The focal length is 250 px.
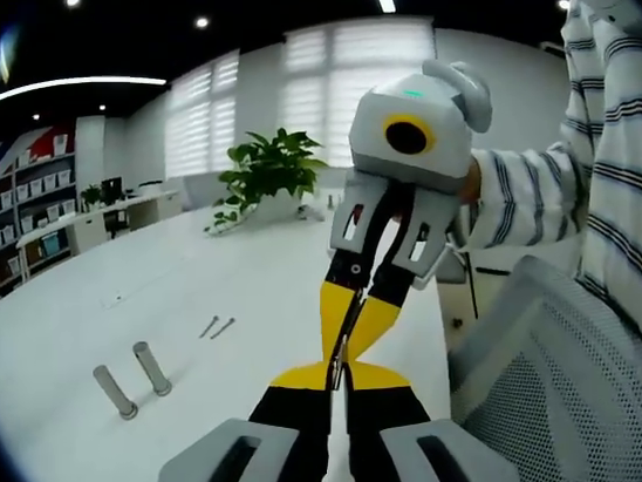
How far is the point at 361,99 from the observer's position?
0.397 ft

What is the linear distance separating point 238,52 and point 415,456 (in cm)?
383.4

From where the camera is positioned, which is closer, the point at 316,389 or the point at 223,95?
the point at 316,389

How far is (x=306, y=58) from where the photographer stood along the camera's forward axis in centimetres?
228.9

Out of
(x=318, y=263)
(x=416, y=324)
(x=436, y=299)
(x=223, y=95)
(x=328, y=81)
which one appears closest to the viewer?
(x=416, y=324)

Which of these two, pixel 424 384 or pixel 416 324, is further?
pixel 416 324

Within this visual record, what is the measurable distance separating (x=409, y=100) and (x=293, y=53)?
311.0 centimetres

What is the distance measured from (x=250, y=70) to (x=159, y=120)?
2.148 m

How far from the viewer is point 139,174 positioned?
3.880 m

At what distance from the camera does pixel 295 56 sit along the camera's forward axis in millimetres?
2322

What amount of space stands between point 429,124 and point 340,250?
0.296 ft

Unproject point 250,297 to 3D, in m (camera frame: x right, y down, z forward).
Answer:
(-0.125, 0.097, 0.415)

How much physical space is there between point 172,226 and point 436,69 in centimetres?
107.1

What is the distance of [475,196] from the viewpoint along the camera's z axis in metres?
0.180

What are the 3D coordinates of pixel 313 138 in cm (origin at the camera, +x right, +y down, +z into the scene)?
(-9.1, -110.4, 253.5)

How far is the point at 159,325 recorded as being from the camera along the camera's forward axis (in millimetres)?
318

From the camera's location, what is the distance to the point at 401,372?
0.247m

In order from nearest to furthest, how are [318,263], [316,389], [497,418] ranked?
[316,389]
[497,418]
[318,263]

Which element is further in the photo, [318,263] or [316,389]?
[318,263]

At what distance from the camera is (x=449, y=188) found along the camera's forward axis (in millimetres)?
142

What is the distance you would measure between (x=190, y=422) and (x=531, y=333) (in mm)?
359

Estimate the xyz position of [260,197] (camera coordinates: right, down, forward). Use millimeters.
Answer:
(-213, -154, 850)

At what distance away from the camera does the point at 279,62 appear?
7.891 feet
